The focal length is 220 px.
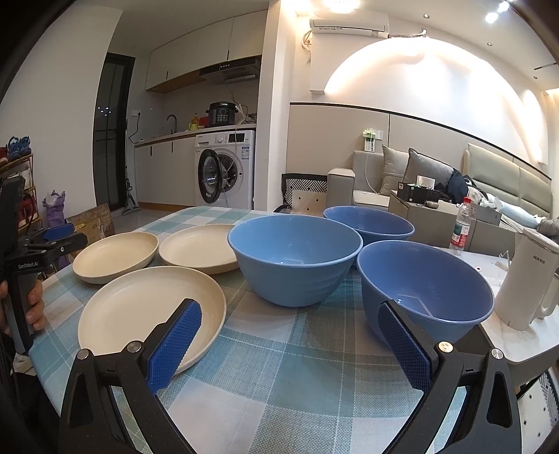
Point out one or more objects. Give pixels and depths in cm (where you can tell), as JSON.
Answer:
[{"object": "white kettle", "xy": [528, 278]}, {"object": "checked tablecloth", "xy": [297, 366], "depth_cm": 19.2}]

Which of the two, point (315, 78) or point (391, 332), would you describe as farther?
point (315, 78)

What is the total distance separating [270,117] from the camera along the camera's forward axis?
1718 mm

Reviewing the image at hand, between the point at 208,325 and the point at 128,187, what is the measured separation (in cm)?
339.1

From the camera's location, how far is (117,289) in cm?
24.4

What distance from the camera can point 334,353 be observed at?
8.28 inches

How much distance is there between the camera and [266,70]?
1.524 metres

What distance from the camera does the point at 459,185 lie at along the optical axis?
1.305 metres

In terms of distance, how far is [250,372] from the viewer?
18.1cm

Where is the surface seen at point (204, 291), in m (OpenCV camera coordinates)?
(-0.116, 0.072, 0.274)

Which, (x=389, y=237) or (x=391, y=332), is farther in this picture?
(x=389, y=237)

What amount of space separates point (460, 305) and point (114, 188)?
3.602 meters

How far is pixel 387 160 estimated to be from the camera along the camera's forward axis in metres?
1.898

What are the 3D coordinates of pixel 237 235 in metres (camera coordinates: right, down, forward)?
(-0.074, -0.006, 0.307)

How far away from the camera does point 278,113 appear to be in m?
1.886

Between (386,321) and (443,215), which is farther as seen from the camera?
(443,215)

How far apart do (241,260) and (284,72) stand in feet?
8.060

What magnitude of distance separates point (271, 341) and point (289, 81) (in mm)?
2768
